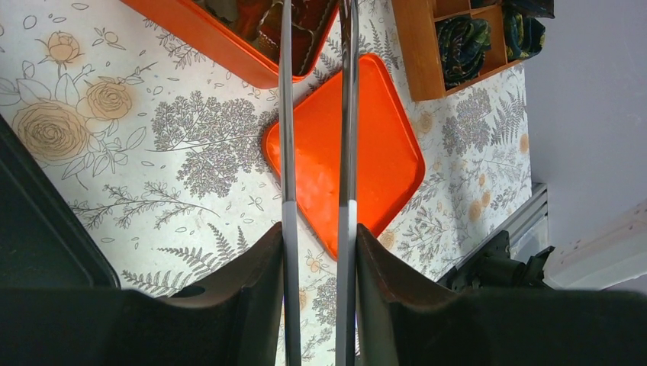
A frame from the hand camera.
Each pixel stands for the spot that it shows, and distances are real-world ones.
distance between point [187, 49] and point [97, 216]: 0.144 m
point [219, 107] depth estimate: 0.281 m
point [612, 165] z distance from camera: 0.644 m
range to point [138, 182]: 0.248 m
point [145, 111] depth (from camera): 0.247 m
